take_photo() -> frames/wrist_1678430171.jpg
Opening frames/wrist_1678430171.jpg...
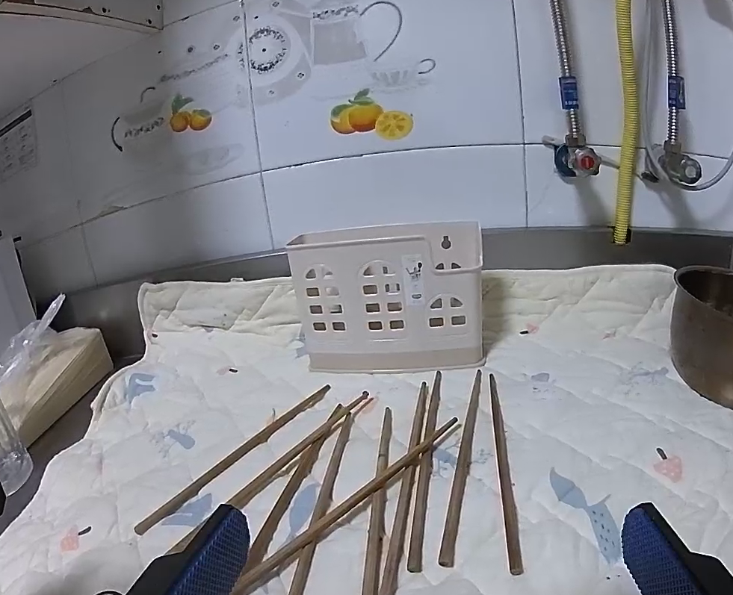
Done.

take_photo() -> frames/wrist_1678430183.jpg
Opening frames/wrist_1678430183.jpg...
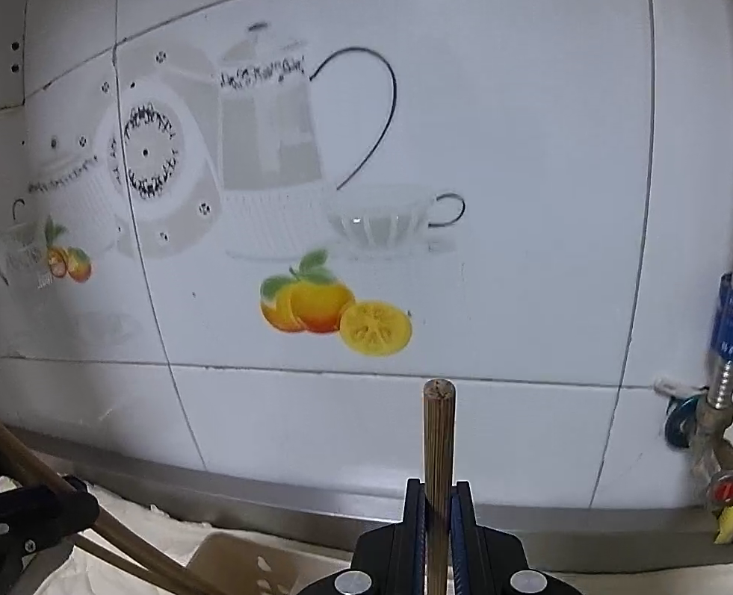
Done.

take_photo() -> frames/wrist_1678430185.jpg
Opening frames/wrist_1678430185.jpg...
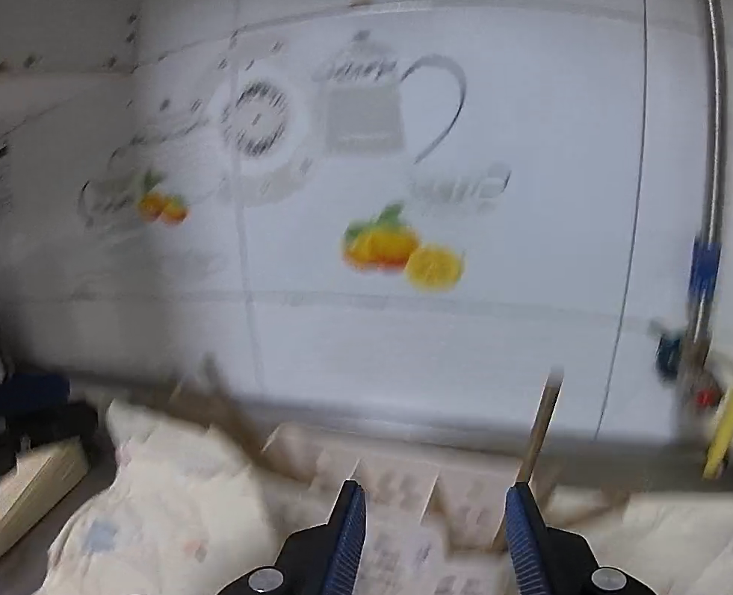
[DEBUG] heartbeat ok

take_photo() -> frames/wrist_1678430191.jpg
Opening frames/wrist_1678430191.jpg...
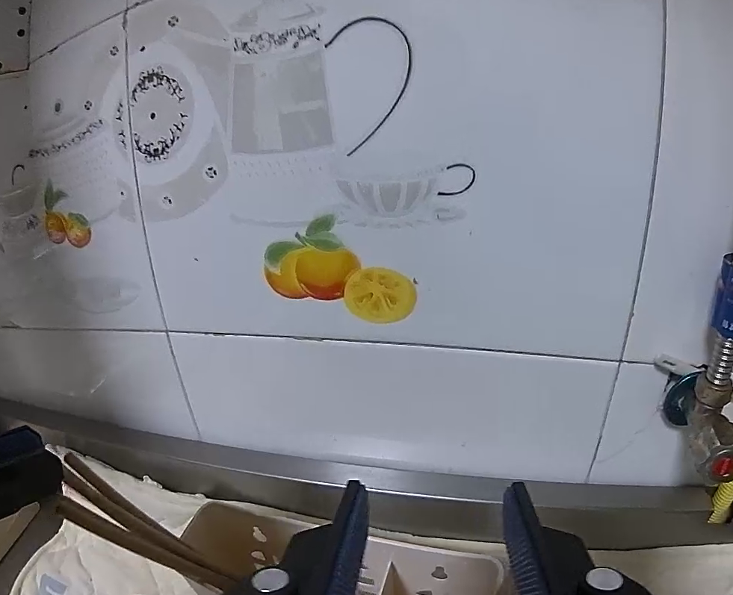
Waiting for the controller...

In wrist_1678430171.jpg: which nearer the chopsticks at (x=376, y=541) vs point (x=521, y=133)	The chopsticks at (x=376, y=541)
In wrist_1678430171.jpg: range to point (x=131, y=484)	0.36 meters
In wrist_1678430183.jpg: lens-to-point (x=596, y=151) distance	0.21 meters
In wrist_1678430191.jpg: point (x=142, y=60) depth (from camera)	0.26 meters
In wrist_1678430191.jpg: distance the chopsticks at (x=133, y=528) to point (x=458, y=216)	0.25 meters
